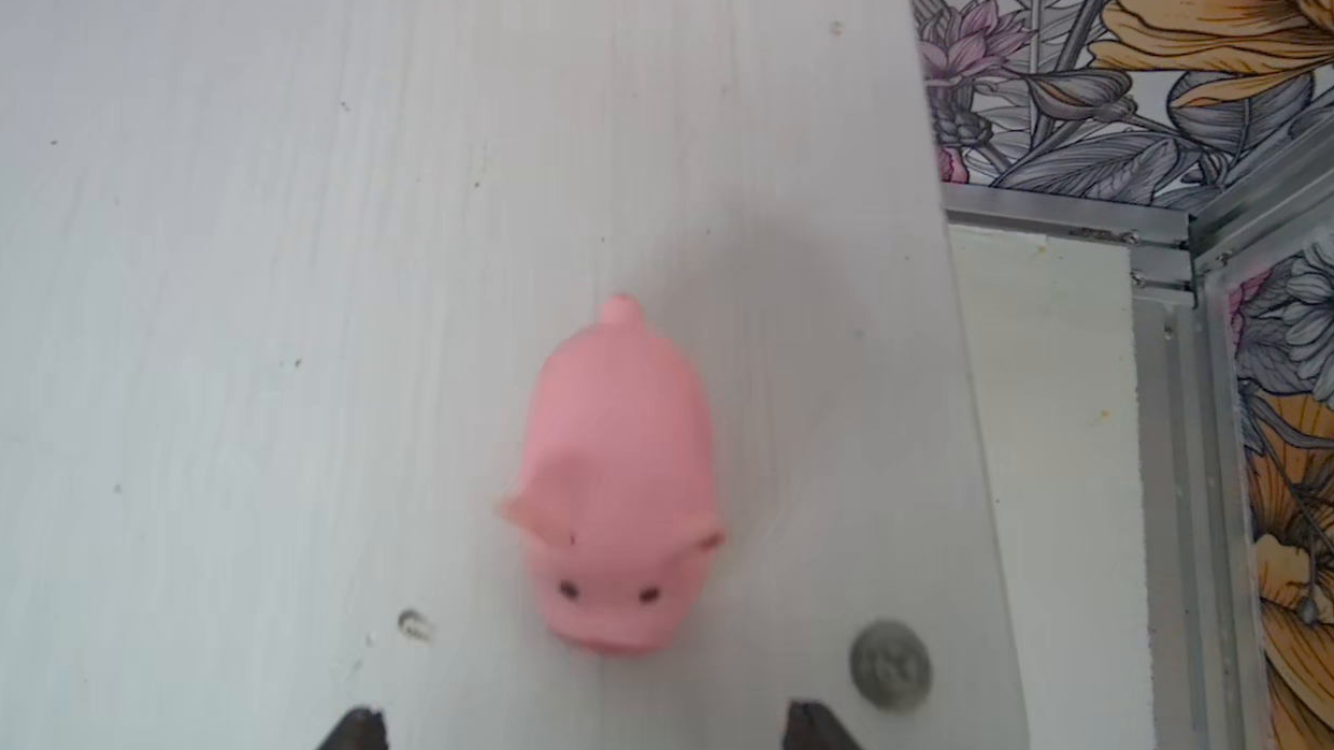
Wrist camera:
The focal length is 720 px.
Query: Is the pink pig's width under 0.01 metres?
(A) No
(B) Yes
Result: (A) No
